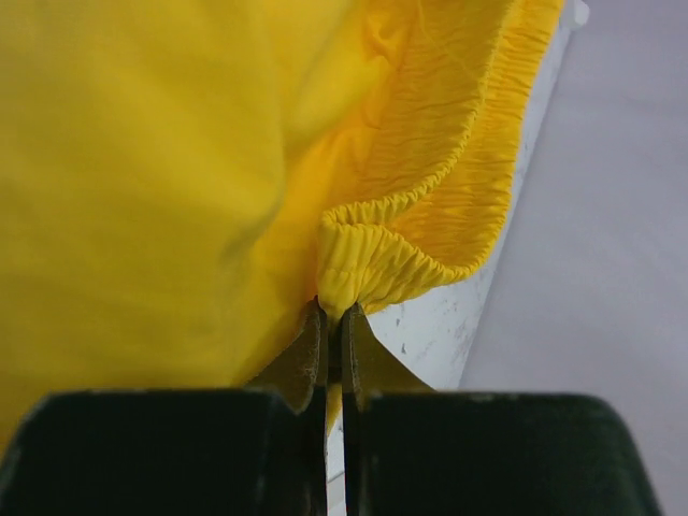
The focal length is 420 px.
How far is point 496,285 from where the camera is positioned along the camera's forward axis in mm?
654

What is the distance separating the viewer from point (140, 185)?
0.111 m

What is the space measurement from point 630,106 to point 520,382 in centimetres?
43.5

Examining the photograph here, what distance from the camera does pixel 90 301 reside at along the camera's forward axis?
0.111 meters

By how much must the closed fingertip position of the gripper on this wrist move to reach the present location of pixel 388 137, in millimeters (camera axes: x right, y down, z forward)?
(23, -75, 37)

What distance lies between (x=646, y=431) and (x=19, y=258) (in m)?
0.687

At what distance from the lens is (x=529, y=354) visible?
2.026 feet

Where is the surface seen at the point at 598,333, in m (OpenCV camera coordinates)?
(0.359, 0.105, 0.583)

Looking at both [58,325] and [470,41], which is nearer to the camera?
[58,325]

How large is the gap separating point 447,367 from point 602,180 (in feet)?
1.185

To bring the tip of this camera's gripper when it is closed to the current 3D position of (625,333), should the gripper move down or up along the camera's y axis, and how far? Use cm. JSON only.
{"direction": "down", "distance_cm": 8.2}

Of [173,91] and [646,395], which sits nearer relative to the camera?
[173,91]

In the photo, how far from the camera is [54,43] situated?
0.093 m

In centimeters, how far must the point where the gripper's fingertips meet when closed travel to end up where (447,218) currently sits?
7.0

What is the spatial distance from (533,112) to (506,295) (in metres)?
0.270

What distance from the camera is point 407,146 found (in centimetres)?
18.1

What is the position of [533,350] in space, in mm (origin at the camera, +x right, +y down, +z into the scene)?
(283, 136, 616)

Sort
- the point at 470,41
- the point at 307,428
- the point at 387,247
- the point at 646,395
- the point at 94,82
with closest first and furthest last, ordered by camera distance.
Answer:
the point at 307,428 → the point at 94,82 → the point at 387,247 → the point at 470,41 → the point at 646,395

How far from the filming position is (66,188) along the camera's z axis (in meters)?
0.102

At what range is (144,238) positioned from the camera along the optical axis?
115 mm

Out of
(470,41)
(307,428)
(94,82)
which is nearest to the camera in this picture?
(307,428)

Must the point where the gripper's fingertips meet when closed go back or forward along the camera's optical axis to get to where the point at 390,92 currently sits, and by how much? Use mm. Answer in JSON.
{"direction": "forward", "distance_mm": 41}

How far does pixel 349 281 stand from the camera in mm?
133

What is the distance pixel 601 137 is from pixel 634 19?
0.608ft

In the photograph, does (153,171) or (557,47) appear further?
(557,47)

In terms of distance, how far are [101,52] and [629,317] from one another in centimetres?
66.5

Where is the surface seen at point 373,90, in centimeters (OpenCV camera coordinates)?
(1.4, -7.4, 18.5)
